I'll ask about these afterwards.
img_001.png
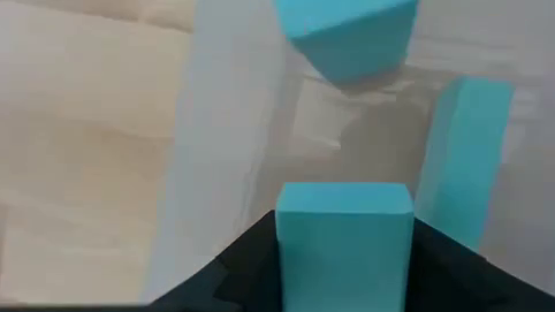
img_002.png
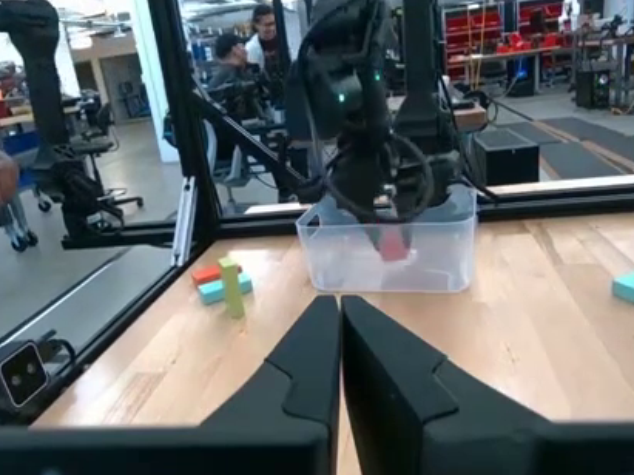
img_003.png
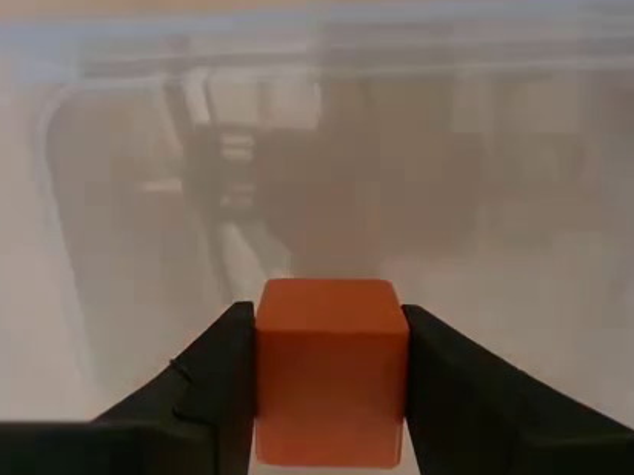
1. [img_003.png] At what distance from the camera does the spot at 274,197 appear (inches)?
5 inches
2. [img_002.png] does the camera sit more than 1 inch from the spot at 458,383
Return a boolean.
true
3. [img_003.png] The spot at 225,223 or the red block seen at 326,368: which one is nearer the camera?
the red block seen at 326,368
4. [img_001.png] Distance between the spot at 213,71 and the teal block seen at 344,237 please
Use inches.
4 inches
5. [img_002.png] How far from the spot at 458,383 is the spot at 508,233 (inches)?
26 inches
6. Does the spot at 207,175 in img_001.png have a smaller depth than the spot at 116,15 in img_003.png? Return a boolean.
false
